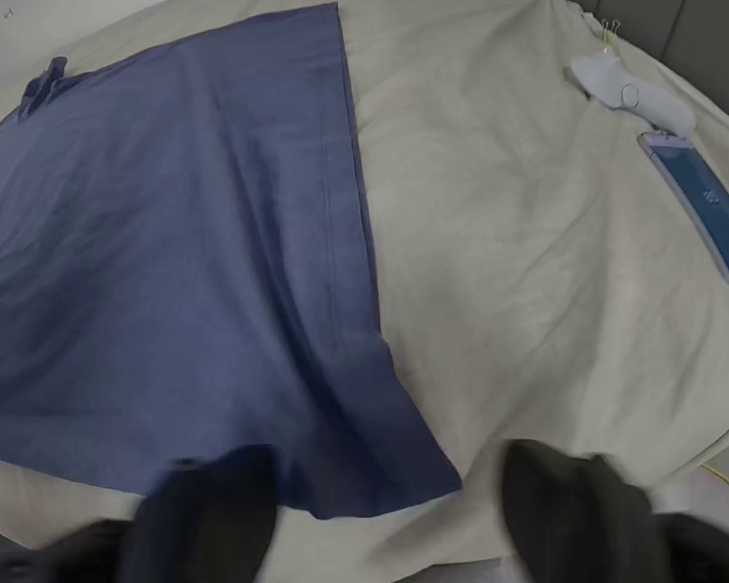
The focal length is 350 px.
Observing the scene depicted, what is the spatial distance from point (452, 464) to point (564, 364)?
6.7 centimetres

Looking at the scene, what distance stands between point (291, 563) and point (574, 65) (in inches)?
16.70

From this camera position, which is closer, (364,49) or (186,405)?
(186,405)

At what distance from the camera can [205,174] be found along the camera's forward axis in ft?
0.700

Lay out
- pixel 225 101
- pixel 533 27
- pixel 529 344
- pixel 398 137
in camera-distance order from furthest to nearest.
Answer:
pixel 533 27, pixel 225 101, pixel 398 137, pixel 529 344

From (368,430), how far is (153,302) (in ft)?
0.457

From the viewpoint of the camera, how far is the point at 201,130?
0.237 metres

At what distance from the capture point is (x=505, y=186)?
0.619 feet

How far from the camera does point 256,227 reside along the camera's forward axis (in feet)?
0.621

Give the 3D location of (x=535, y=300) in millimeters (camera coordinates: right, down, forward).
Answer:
(81, 4, 153)

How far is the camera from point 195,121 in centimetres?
24.4

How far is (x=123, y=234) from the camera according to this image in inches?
7.78

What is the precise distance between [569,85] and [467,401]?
29.5cm

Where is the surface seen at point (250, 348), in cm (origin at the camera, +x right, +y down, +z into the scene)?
(-5.5, 2.7, 16.2)

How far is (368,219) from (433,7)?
0.366 meters

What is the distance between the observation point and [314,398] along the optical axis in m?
0.149

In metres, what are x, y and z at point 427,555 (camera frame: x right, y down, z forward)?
(0.025, 0.116, 0.122)

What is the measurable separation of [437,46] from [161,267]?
0.302 m

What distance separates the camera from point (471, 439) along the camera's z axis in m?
0.133

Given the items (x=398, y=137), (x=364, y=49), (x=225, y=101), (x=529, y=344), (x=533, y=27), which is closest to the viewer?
(x=529, y=344)

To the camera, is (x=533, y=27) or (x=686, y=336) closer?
(x=686, y=336)

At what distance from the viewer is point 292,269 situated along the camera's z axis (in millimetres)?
175
